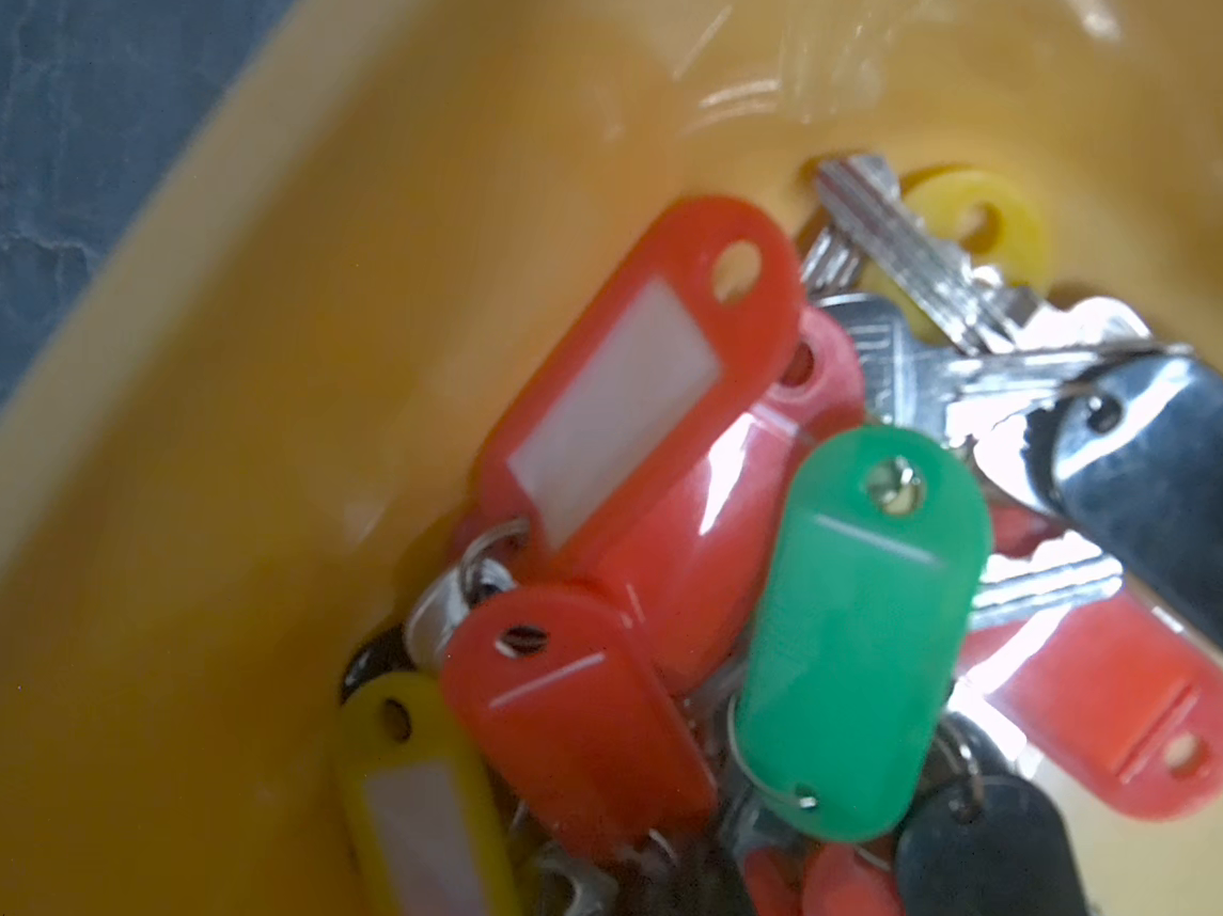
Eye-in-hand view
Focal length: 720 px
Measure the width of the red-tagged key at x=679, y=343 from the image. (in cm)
2.1 centimetres.
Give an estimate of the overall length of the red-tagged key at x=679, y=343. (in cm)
4.2 centimetres.
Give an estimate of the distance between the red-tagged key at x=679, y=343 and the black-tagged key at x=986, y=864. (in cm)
7.1 centimetres.
